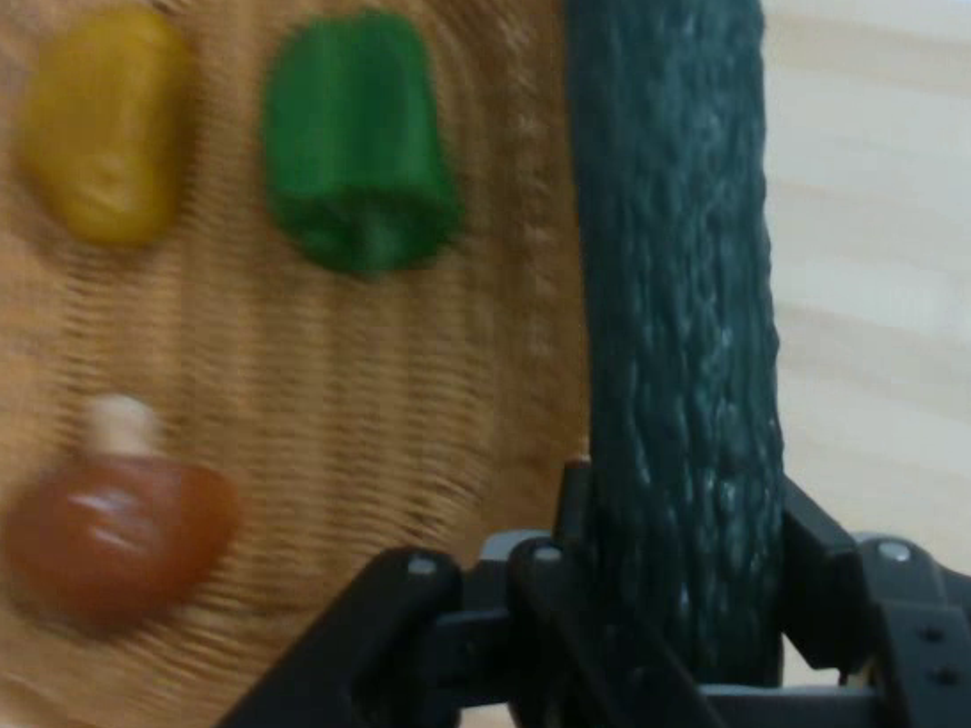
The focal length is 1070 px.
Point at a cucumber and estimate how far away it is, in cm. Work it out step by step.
Pixel: (677, 258)
Edges: (586, 296), (769, 288)
Apparent size = sqrt((769 - 586)^2 + (296 - 288)^2) = 183 px
Actual size: about 2.5 cm
Depth = focal length * actual size / apparent size = 1070 * 2.5 / 183 = 14.6 cm
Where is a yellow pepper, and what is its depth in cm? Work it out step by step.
Pixel: (107, 119)
Edges: (91, 241), (121, 3)
Apparent size = sqrt((121 - 91)^2 + (241 - 3)^2) = 240 px
Actual size: about 8.7 cm
Depth = focal length * actual size / apparent size = 1070 * 8.7 / 240 = 38.8 cm
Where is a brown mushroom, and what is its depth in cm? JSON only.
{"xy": [110, 537], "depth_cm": 34.3}
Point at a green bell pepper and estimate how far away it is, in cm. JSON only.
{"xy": [357, 141], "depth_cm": 35.2}
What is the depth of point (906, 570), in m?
0.130
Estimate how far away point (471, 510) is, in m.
0.380
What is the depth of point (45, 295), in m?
0.407
